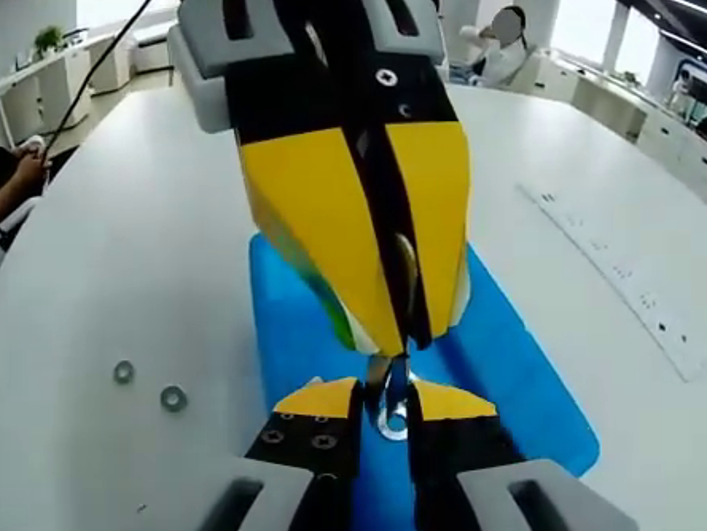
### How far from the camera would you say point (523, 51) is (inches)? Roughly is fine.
about 59 inches

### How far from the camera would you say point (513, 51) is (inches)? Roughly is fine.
about 59 inches

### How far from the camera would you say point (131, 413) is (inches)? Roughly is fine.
about 6 inches

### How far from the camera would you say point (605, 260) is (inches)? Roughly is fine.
about 10 inches

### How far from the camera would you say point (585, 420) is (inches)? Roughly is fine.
about 4 inches

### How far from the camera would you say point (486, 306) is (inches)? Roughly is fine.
about 7 inches

